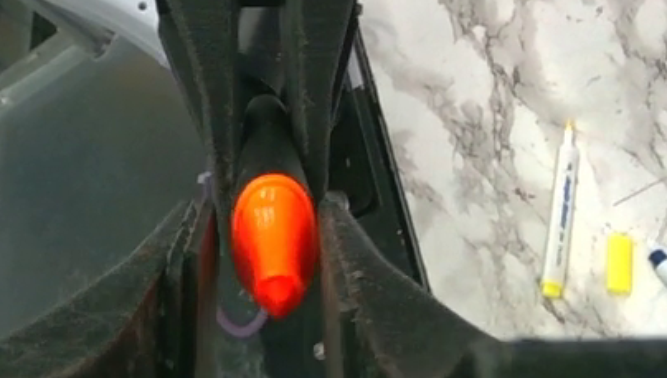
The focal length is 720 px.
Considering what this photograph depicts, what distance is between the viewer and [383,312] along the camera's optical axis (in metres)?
0.09

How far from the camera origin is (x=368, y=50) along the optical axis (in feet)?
1.91

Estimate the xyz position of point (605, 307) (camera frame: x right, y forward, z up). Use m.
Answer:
(0.149, 0.410, -0.064)

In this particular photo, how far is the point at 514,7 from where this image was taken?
20.49 inches

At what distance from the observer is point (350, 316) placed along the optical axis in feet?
0.29

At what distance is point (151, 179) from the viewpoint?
0.67 metres

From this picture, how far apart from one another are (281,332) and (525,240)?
0.18 meters

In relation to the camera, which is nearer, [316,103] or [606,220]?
[316,103]

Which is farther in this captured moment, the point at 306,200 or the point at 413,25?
the point at 413,25

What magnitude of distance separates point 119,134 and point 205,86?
59.6 cm

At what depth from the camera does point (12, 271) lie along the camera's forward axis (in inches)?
28.64

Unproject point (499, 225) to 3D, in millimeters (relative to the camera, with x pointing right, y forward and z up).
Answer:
(104, 463, -22)

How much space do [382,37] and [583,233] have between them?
0.775ft

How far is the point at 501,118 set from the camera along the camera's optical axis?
0.49 metres

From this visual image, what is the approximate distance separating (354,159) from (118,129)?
30.8cm

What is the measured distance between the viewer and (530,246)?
446 mm

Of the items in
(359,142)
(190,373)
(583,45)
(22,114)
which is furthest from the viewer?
(22,114)

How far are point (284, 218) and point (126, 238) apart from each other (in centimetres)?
55.4

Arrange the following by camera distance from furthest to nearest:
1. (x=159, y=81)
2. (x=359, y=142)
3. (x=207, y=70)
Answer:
(x=159, y=81)
(x=359, y=142)
(x=207, y=70)

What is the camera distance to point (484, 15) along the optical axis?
0.53 meters

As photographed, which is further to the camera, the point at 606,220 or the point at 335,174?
the point at 335,174

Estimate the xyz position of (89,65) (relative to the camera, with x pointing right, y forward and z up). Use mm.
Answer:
(-286, 814, 145)

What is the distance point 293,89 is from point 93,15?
0.34 m
